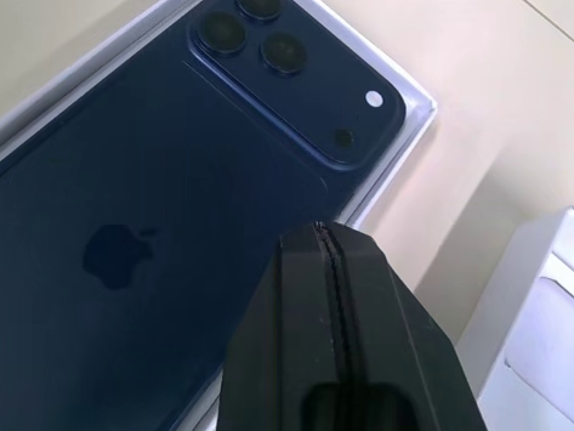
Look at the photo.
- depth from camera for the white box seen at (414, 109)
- Around 18.0 cm.
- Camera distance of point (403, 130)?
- Around 17.5 cm.
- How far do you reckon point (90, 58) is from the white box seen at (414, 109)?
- Around 11.5 cm.
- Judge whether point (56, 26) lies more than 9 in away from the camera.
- No.
